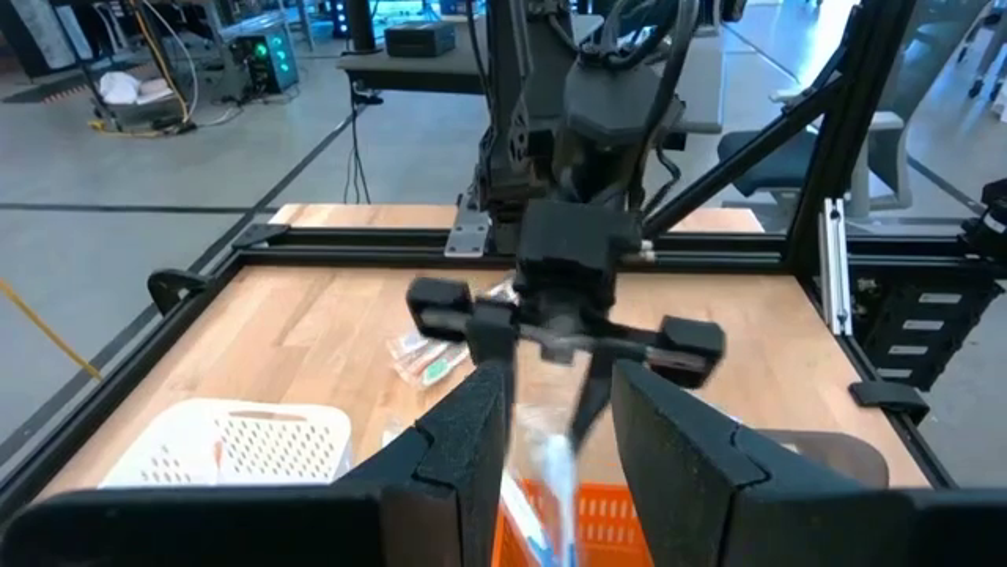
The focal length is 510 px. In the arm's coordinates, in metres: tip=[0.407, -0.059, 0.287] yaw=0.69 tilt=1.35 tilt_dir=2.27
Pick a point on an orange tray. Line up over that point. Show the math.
Orange tray: at (609, 534)
Spot straight below the gripper: below the picture
Gap right in the picture ≈ 0.058 m
Gap up in the picture ≈ 0.126 m
Picture right, in the arm's axes = (cos(yaw), sin(yaw)) = (cos(0.69), sin(0.69)) = (0.771, 0.637)
Picture up, in the arm's axes = (-sin(yaw), cos(yaw)) = (-0.637, 0.771)
Move = gap right * picture right + gap up * picture up = 0.058 * (0.771, 0.637) + 0.126 * (-0.637, 0.771) = (-0.036, 0.134) m
Target = tip + move = (0.407, -0.059) + (-0.036, 0.134) = (0.371, 0.075) m
Distance to move = sqrt((-0.036)^2 + 0.134^2) = 0.139 m
Already lined up (within 0.02 m)? 0.139 >= 0.02, so no
